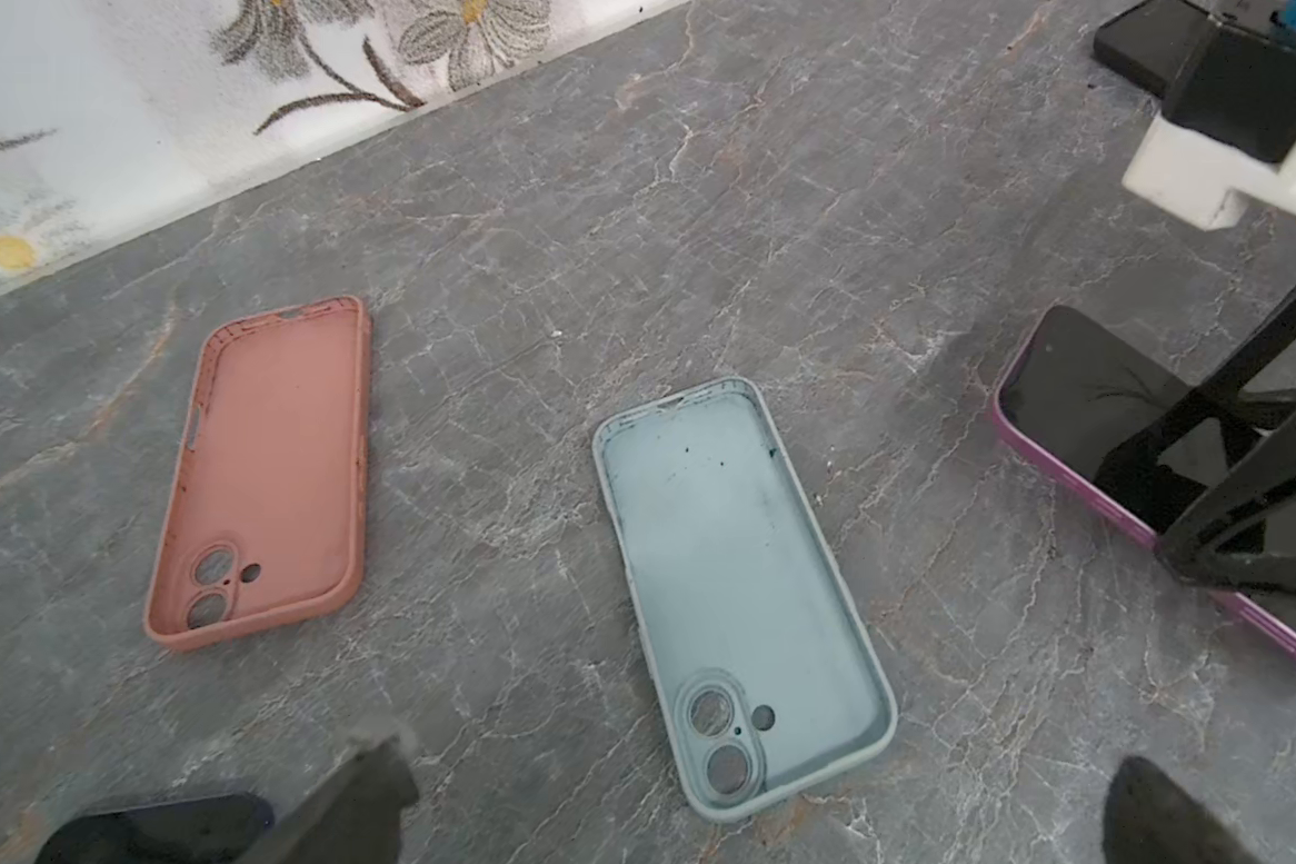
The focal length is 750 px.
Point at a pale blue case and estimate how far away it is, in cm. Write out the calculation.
Position in the image: (751, 628)
Edges: (644, 406), (807, 786)
Span in pixels = sqrt((807 - 644)**2 + (786 - 406)**2) = 413 px
True span ~ 15.2 cm
Depth = focal length * true span / span in pixels = 750 * 15.2 / 413 = 27.6 cm
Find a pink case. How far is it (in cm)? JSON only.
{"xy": [262, 530], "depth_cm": 30.1}
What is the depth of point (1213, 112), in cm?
17.7
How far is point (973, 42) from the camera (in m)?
0.470
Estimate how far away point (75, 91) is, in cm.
39.2
